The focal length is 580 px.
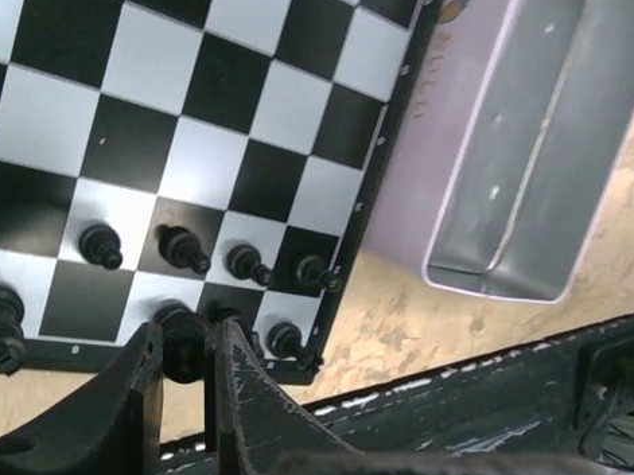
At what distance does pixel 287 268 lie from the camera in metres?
0.264

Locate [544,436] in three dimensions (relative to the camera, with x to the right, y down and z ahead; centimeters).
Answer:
(16.4, 14.6, 45.3)

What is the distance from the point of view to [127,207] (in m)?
0.212

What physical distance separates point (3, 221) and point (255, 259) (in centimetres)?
10.0

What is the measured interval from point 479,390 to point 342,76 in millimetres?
244

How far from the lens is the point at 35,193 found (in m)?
0.191

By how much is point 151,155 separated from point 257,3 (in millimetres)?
71

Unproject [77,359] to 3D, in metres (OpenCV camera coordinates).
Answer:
(-0.095, 0.049, 0.218)

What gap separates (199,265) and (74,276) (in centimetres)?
4.8

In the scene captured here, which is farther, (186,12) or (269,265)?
(269,265)

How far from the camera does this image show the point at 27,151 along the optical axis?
185 millimetres

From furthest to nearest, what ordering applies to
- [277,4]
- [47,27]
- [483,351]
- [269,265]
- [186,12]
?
[483,351], [269,265], [277,4], [186,12], [47,27]

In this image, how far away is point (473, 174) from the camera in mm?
338

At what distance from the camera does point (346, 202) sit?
27.3 cm

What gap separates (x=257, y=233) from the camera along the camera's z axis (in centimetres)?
25.0

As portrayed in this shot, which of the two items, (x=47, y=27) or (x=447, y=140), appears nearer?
(x=47, y=27)

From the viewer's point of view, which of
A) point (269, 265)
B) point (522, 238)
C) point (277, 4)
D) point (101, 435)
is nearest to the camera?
point (101, 435)

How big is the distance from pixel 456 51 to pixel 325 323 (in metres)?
0.138

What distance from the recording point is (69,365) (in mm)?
217

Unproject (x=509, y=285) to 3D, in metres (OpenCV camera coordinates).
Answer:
(0.108, 0.028, 0.353)

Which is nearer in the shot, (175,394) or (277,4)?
(277,4)

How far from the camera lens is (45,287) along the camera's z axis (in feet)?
0.663

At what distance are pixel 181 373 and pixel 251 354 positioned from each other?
2.2 cm
